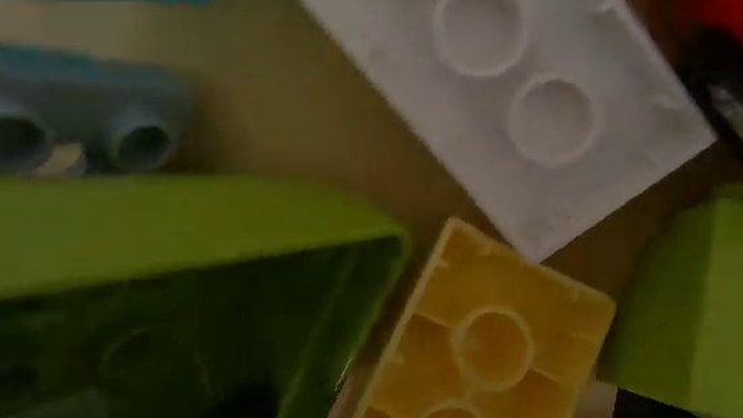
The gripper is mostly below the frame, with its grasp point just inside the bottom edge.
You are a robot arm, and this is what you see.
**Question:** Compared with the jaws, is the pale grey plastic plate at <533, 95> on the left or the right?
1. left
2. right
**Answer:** 2

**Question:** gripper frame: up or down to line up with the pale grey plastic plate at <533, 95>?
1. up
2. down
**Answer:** 1

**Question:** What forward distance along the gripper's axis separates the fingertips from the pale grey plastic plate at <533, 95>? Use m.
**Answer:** 0.005m

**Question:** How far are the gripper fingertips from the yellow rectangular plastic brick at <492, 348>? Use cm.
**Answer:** 1.5cm

